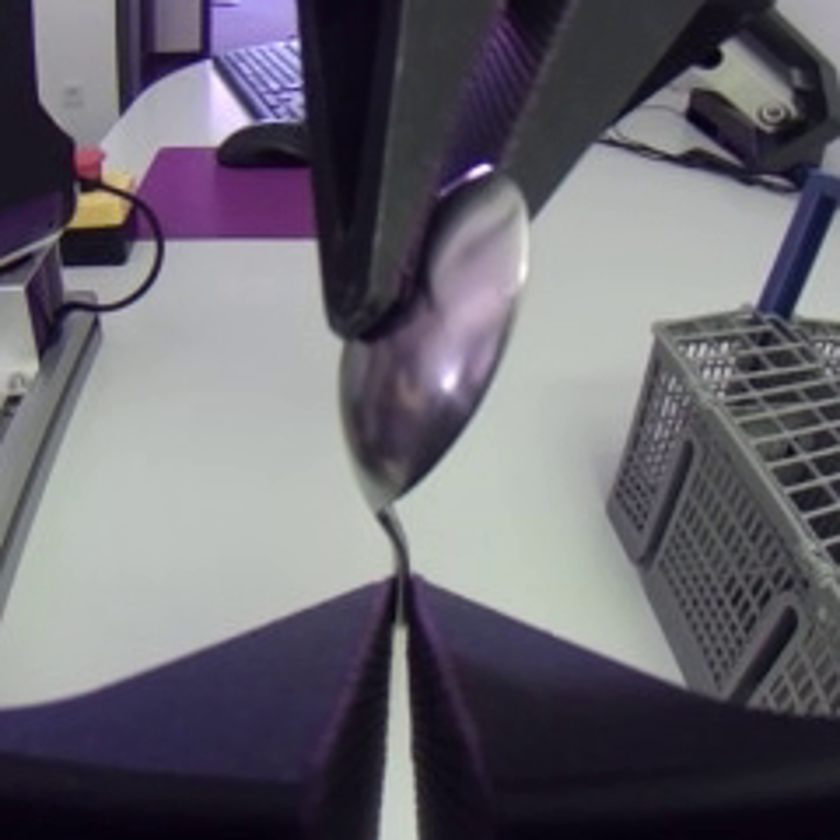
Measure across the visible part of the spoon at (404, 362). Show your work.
Actual size ≈ 1.4 cm
Edges: (356, 342), (482, 395)
Size in pixels = √((482 - 356)² + (395 - 342)²) = 137 px
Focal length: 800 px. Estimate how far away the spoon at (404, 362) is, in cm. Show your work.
Distance from the camera = focal length × actual size / size in pixels = 800 × 1.4 / 137 = 8.2 cm
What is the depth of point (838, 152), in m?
0.993
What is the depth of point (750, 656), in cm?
27.6
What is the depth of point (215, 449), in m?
0.453
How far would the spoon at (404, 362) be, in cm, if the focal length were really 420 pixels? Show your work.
Distance from the camera = focal length × actual size / size in pixels = 420 × 1.4 / 137 = 4.3 cm
